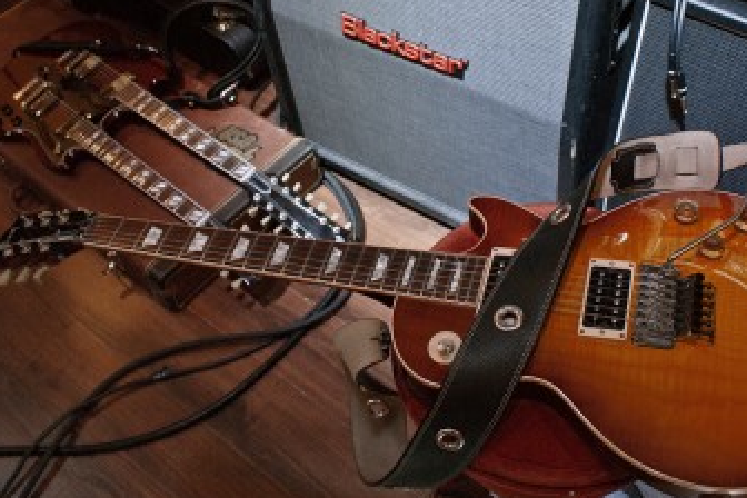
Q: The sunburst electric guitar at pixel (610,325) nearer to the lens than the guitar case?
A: yes
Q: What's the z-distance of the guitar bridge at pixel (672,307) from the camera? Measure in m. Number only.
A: 1.11
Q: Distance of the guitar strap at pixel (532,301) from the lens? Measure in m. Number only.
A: 1.08
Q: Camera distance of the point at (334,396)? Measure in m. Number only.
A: 1.61
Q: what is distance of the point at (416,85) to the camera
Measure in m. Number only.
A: 1.56
